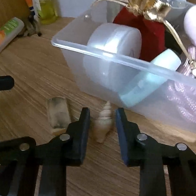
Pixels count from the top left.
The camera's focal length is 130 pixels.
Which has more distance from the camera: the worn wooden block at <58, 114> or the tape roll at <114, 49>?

the worn wooden block

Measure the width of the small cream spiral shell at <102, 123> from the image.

~1.9 cm

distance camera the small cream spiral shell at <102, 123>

~12.3 cm

